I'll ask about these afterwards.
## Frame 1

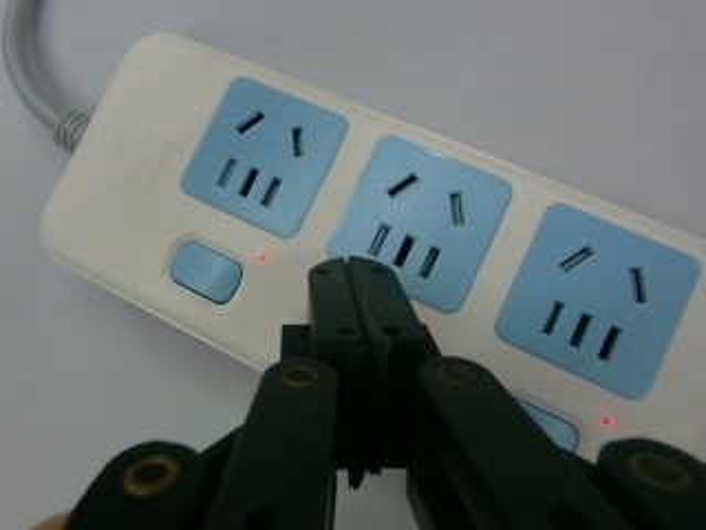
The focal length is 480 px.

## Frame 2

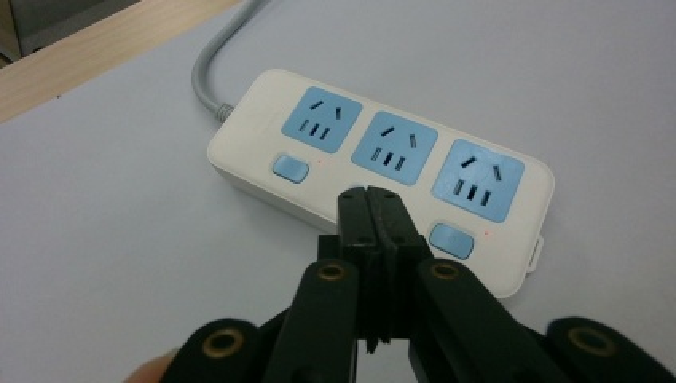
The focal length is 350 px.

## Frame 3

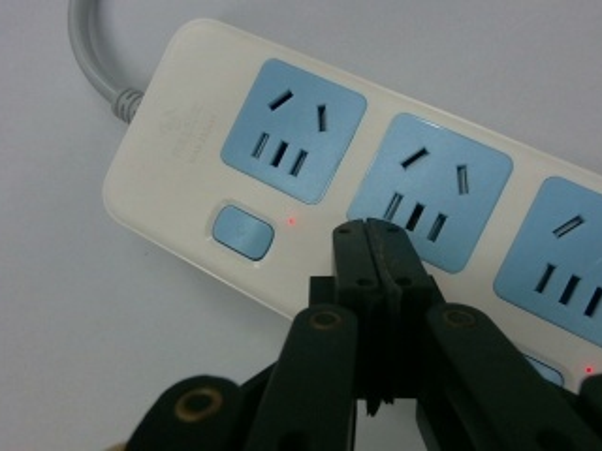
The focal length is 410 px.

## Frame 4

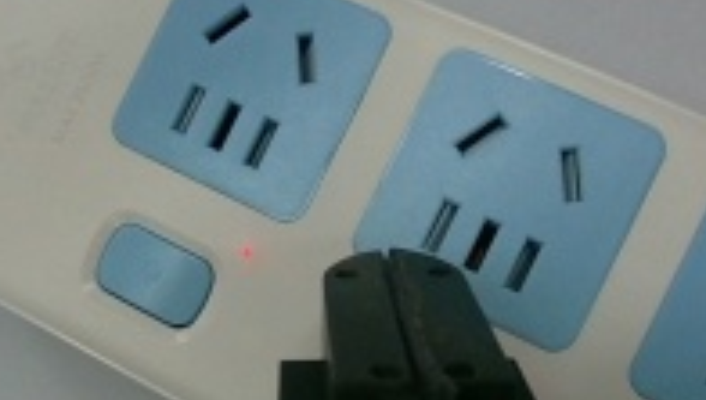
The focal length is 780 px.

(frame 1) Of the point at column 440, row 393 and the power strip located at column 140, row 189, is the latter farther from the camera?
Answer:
yep
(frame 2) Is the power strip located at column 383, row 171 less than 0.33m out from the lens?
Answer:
yep
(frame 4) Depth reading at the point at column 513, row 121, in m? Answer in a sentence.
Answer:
Relative to the camera, the point at column 513, row 121 sits at a depth of 0.112m.
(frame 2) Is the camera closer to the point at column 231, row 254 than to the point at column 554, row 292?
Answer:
nope
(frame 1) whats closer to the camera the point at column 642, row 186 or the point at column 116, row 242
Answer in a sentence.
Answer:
Looking at the point at column 642, row 186 and the point at column 116, row 242, what sits nearer the lens is the point at column 116, row 242.
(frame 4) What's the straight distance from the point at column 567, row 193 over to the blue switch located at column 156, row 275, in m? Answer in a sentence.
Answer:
Between the point at column 567, row 193 and the blue switch located at column 156, row 275, the distance is 0.061m.
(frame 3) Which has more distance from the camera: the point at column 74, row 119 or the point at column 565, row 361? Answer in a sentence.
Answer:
Between the point at column 565, row 361 and the point at column 74, row 119, the greater distance from the camera belongs to the point at column 74, row 119.
